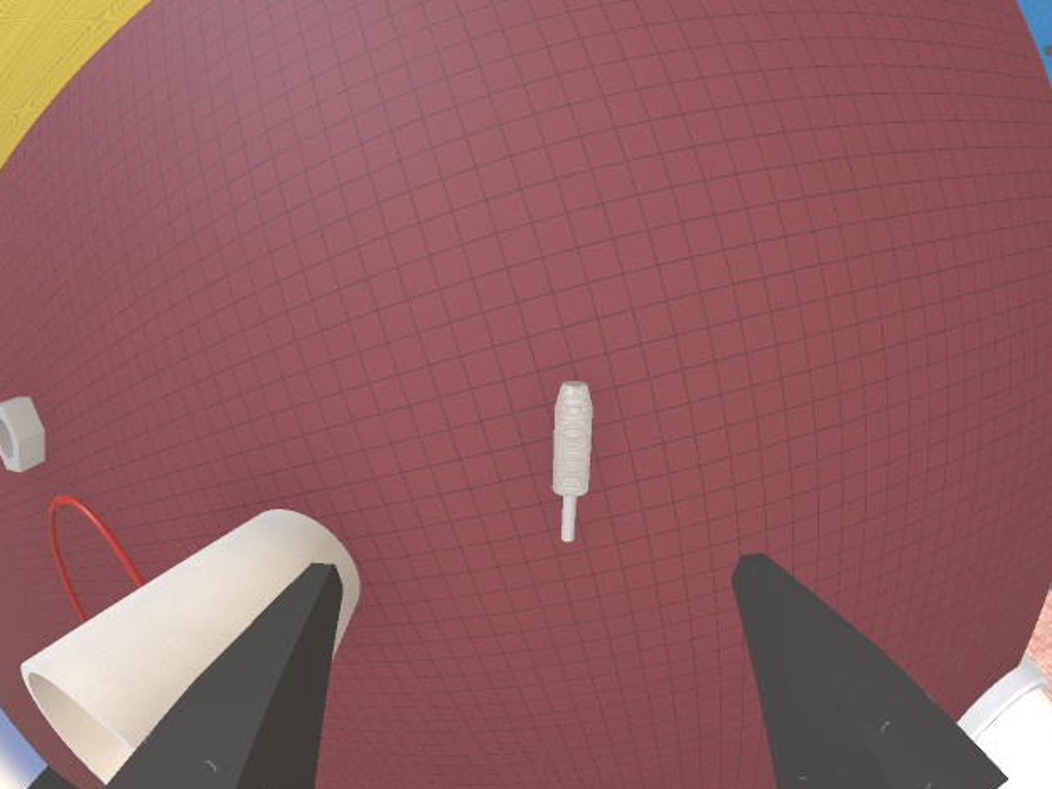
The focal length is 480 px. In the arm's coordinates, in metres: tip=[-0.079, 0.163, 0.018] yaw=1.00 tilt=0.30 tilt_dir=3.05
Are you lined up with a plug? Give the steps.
Plug: at (572, 449)
Going straight down, the gripper lands at: (553, 485)
Error right in the image ≈ 0.005 m
Error up in the image ≈ 0.016 m
Image right, in the arm's axes = (cos(yaw), sin(yaw)) = (cos(1.00), sin(1.00)) = (0.540, 0.841)
Image up, in the arm's axes = (-sin(yaw), cos(yaw)) = (-0.841, 0.540)
Move = error right × image right + error up × image up = 0.005 × (0.540, 0.841) + 0.016 × (-0.841, 0.540) = (-0.011, 0.013) m
New position = tip + move = (-0.079, 0.163) + (-0.011, 0.013) = (-0.090, 0.176) m
Distance to move = √((-0.011)² + 0.013²) = 0.017 m
Lined up (within 0.02 m)? 0.017 < 0.02, so yes
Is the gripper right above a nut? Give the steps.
Nut: at (22, 434)
Going straight down, the gripper lands at: (553, 485)
Error right in the image ≈ -0.277 m
Error up in the image ≈ 0.005 m
Image right, in the arm's axes = (cos(yaw), sin(yaw)) = (cos(1.00), sin(1.00)) = (0.540, 0.841)
Image up, in the arm's axes = (-sin(yaw), cos(yaw)) = (-0.841, 0.540)
Move = error right × image right + error up × image up = -0.277 × (0.540, 0.841) + 0.005 × (-0.841, 0.540) = (-0.154, -0.230) m
New position = tip + move = (-0.079, 0.163) + (-0.154, -0.230) = (-0.233, -0.067) m
Distance to move = √((-0.154)² + (-0.230)²) = 0.277 m
Lined up (within 0.02 m)? 0.277 ≥ 0.02, so no
